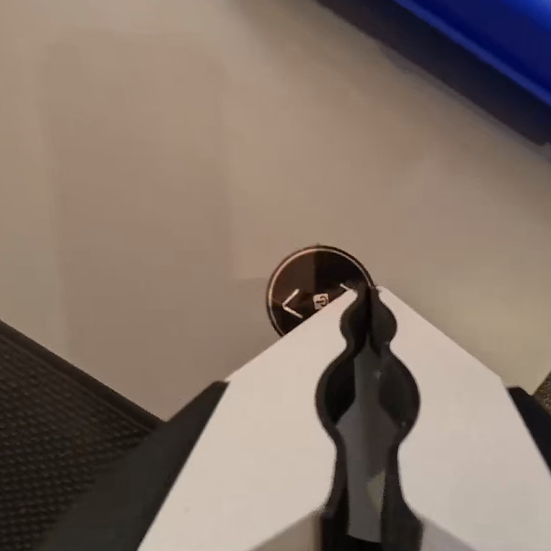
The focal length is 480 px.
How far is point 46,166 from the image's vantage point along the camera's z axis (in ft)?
0.56

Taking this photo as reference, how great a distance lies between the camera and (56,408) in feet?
0.58

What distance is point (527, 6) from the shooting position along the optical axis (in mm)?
94

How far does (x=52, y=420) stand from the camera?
0.580 ft

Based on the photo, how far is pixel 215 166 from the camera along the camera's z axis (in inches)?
6.41

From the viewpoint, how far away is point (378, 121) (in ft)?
0.51

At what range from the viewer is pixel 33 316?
0.574 ft
